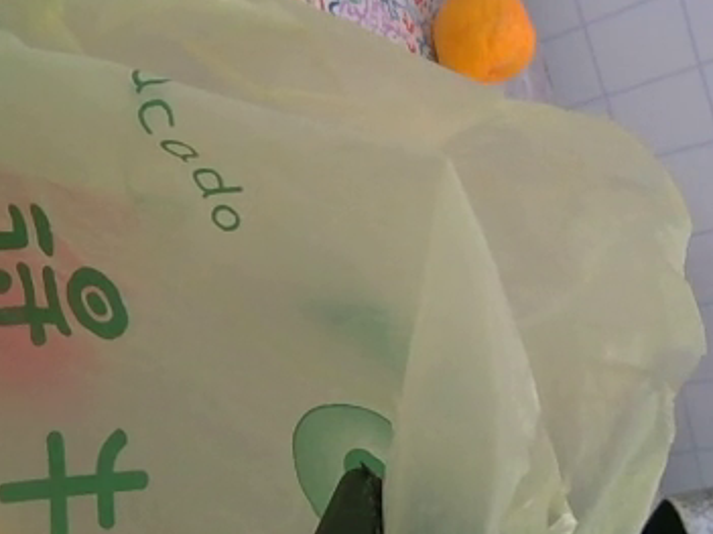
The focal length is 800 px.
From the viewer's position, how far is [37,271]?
21.3cm

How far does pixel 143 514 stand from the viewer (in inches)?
7.93

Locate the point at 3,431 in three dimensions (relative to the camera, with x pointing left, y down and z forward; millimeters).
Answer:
(91, 42, 207)

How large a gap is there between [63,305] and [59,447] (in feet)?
0.121

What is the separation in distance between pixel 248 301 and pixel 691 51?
1.975 feet

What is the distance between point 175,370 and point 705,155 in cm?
60.9

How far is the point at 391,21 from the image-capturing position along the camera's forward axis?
0.484 m

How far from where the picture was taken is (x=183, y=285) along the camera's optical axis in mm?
220

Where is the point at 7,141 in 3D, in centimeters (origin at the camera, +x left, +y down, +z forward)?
(9.3, -3.3, 21.1)

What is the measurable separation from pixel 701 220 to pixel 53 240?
624 mm

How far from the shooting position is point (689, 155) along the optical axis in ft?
2.293

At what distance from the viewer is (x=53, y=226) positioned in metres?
0.216

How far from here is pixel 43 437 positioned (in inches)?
8.17

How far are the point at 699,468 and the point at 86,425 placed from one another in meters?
0.674

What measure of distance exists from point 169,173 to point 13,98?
4.4 centimetres

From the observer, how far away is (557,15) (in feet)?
2.440

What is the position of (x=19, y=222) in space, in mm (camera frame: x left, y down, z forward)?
(90, -12, 214)

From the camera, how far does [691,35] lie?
0.683 metres
